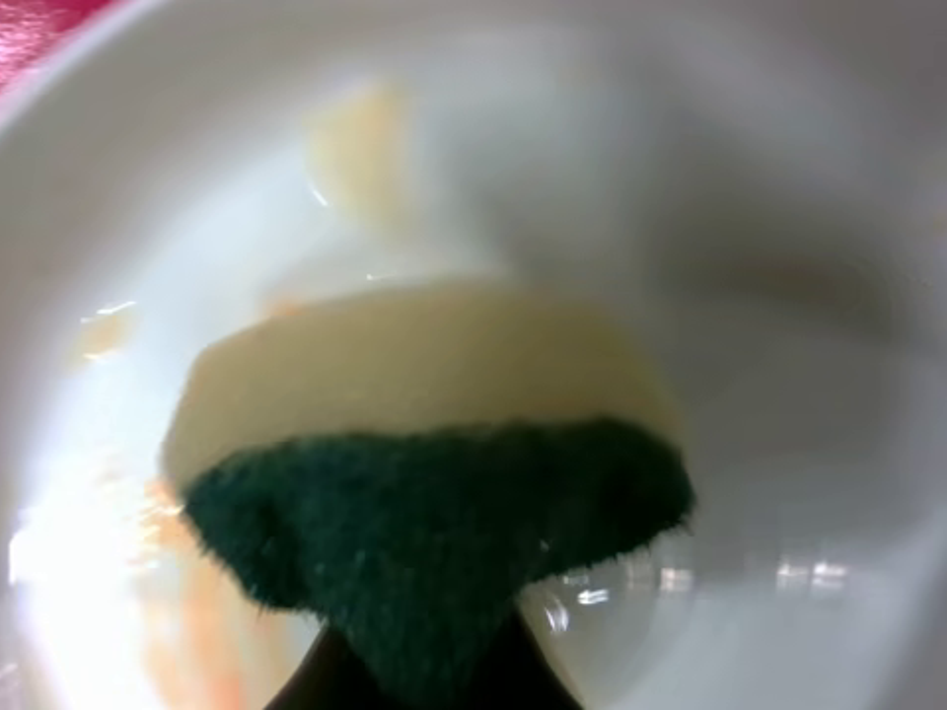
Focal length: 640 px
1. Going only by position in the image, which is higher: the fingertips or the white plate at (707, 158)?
The white plate at (707, 158)
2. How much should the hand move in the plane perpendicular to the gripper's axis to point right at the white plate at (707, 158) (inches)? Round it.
Right by 2 in and up by 2 in
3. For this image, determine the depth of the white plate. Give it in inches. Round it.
~3 in
